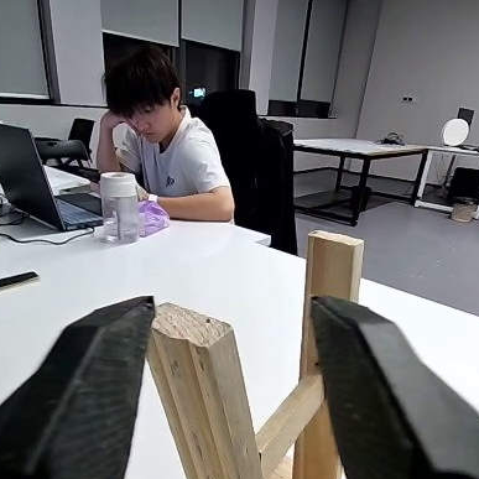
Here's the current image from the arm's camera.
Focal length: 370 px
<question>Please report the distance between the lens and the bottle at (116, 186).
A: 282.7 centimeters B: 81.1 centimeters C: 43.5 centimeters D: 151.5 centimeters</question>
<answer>B</answer>
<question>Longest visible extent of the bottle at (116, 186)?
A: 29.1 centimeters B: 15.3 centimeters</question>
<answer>B</answer>
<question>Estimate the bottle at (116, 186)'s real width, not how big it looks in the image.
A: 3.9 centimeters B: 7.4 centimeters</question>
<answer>B</answer>
